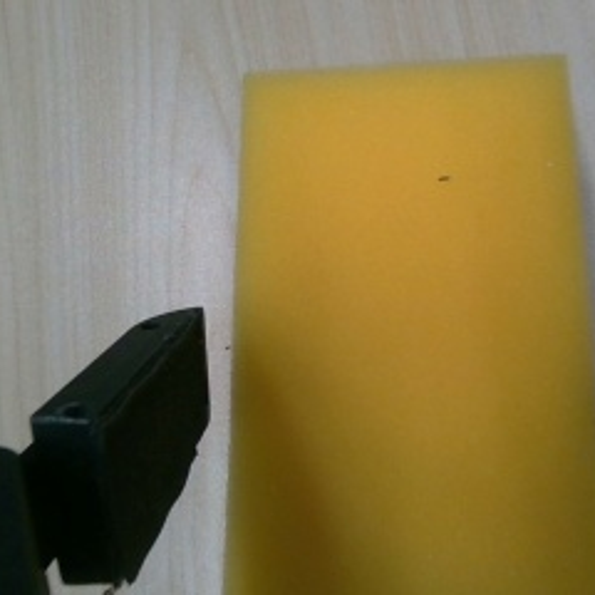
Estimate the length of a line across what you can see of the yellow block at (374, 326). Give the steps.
Real size ≈ 6.3 cm
Endpoints: (236, 326), (588, 326)
Size in the image = 588 − 236 = 352 px
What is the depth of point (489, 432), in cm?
8.1
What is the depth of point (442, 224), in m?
0.104
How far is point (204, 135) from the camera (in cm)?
15.2
